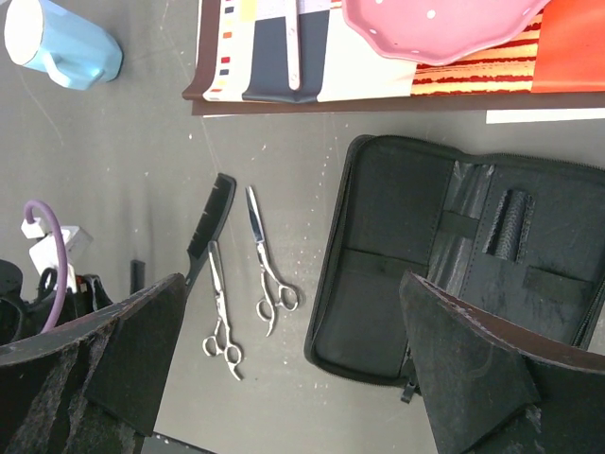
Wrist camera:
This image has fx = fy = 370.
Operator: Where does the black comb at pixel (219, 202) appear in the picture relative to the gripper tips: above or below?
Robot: Above
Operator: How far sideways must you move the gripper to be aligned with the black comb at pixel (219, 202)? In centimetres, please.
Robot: 9.4 centimetres left
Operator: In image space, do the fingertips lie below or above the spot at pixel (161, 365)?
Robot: Above
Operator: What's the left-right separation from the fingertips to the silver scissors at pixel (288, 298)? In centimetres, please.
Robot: 1.1 centimetres left
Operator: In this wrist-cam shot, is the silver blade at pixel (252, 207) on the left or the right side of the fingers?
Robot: Left
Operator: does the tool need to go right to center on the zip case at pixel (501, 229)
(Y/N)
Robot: Y
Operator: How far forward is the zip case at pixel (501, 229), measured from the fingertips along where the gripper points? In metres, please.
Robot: ~0.109 metres
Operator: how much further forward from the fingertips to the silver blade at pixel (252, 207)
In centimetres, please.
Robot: ~21.0 centimetres
